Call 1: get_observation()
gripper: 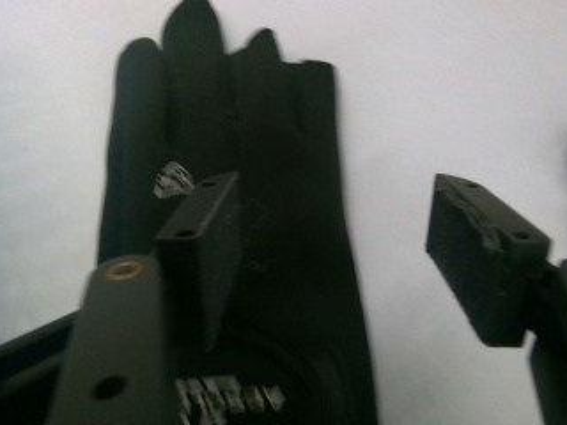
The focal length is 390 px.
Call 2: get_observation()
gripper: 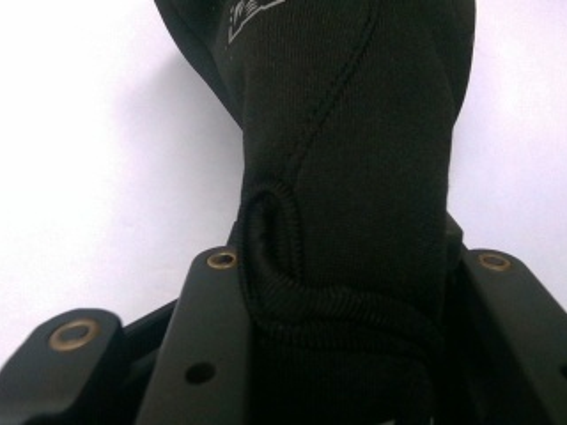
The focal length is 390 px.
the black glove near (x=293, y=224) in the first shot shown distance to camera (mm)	137
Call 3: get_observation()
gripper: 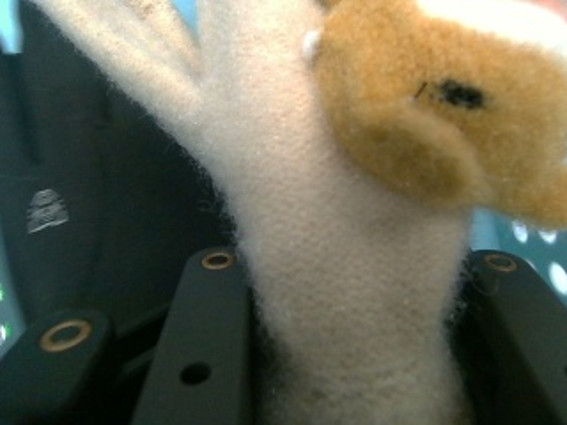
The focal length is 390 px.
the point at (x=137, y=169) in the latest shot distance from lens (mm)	154
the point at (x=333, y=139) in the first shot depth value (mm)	157
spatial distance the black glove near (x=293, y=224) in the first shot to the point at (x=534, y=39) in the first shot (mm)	148
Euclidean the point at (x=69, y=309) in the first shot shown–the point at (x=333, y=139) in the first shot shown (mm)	121
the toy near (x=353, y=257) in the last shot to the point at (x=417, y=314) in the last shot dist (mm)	15
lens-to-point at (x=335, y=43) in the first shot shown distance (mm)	184
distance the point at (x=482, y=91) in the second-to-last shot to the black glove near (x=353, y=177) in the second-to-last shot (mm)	115
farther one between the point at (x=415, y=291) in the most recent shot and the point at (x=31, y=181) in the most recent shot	point at (x=31, y=181) in the most recent shot
